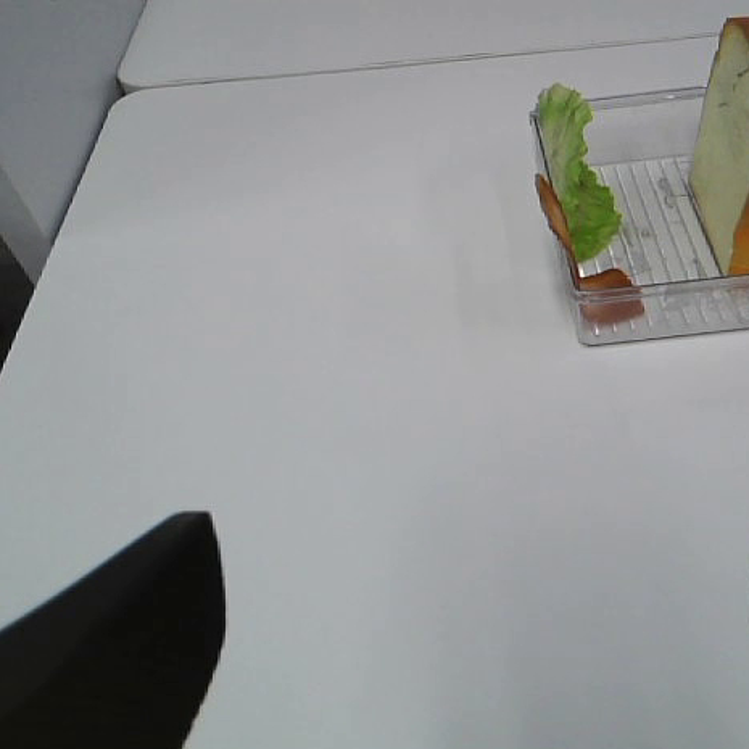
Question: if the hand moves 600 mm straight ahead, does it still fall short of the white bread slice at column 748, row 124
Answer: nope

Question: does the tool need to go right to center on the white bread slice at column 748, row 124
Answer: yep

